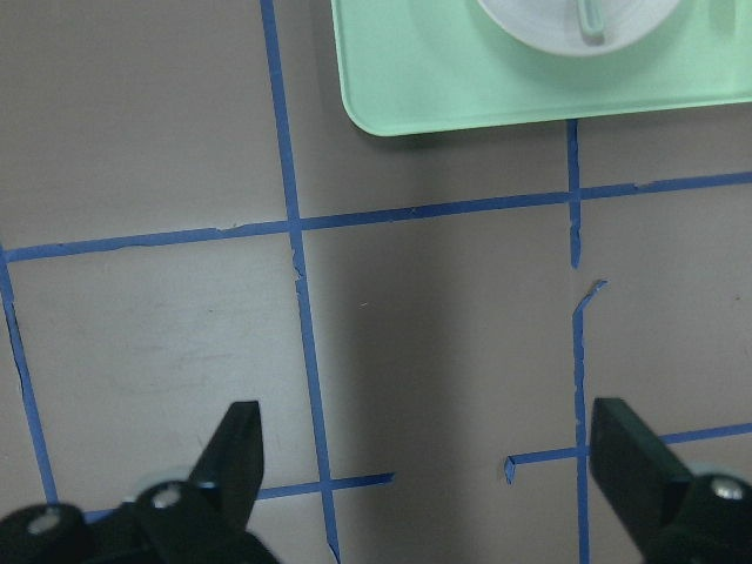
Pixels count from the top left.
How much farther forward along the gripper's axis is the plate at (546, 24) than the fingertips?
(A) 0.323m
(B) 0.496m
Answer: (A)
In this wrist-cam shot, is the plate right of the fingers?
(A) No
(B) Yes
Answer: (B)
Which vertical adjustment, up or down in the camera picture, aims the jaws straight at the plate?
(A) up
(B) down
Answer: (A)
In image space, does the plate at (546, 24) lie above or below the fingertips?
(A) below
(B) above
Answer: (B)
